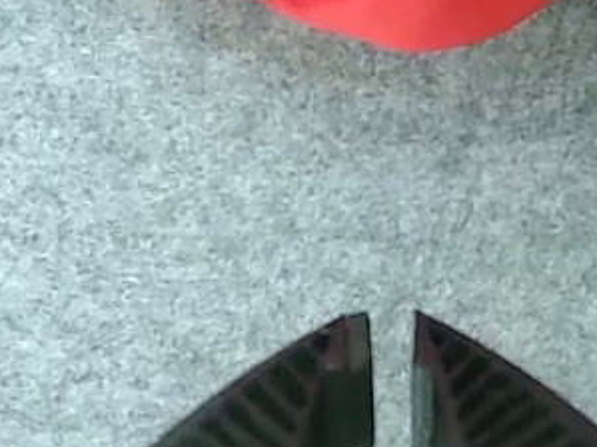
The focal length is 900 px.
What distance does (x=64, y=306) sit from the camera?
0.239 m

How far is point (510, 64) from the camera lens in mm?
201

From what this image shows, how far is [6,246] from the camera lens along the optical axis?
0.237m

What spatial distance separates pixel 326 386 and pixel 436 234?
105 mm

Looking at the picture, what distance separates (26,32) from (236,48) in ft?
0.160

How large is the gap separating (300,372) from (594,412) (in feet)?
0.417

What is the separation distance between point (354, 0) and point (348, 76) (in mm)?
40

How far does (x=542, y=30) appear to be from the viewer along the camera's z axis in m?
0.198

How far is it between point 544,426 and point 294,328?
0.129m

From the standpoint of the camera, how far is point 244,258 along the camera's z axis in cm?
22.7

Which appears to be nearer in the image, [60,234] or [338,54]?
[338,54]

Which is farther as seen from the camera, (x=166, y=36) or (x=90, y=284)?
(x=90, y=284)

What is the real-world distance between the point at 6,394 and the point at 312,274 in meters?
0.088

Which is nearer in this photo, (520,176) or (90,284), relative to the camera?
(520,176)

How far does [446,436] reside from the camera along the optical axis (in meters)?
0.107

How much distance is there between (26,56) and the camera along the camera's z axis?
0.221m

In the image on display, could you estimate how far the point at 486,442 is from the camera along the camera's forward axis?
0.338 feet

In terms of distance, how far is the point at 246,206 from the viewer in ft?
0.731

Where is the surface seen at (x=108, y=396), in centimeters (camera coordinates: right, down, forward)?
(-4.8, 4.5, 24.5)

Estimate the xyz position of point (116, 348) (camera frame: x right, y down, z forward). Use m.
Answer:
(-0.046, 0.032, 0.241)

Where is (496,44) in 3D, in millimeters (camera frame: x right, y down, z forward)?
(45, -41, 201)
